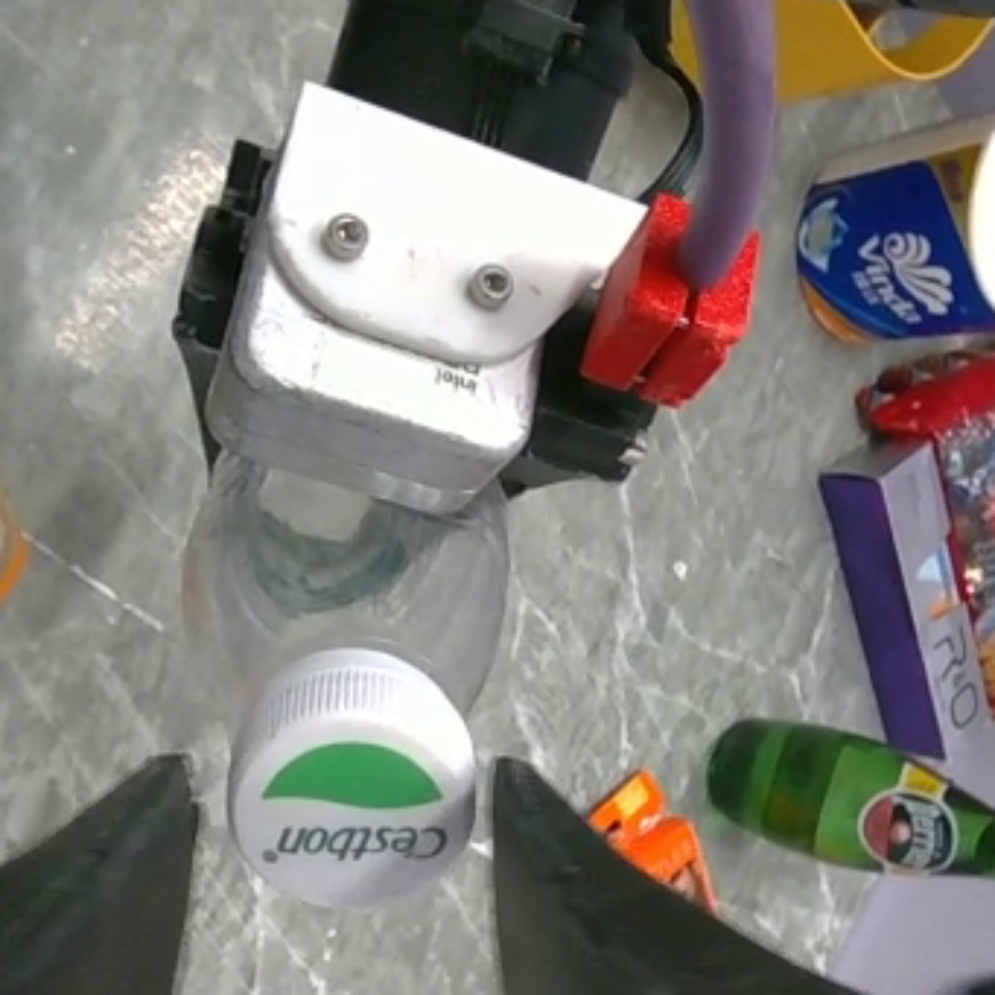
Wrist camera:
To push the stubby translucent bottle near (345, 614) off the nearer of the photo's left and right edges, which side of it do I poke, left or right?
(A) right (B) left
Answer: (A) right
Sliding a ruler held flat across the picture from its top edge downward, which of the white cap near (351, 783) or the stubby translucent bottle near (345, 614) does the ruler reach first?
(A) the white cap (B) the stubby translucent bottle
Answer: (B) the stubby translucent bottle
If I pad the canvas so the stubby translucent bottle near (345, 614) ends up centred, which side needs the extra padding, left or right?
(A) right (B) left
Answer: (B) left
